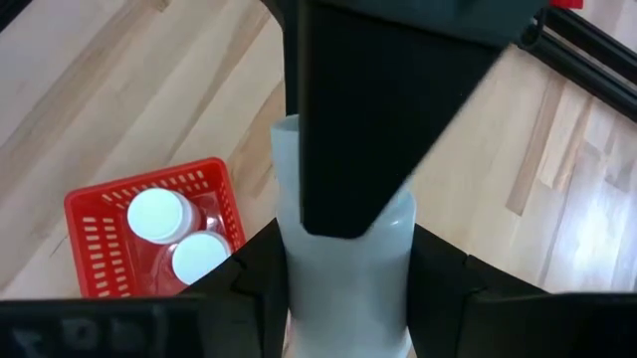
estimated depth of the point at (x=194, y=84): 31.7 cm
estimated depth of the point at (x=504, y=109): 38.5 cm
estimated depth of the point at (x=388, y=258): 7.6 cm
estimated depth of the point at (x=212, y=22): 33.3 cm
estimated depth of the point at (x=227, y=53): 33.0 cm
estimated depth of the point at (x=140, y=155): 29.4 cm
